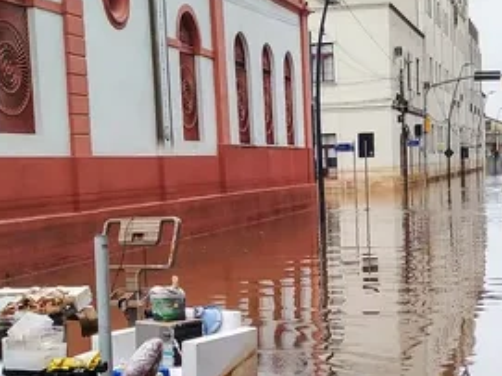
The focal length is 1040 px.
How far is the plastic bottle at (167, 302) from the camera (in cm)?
711.3
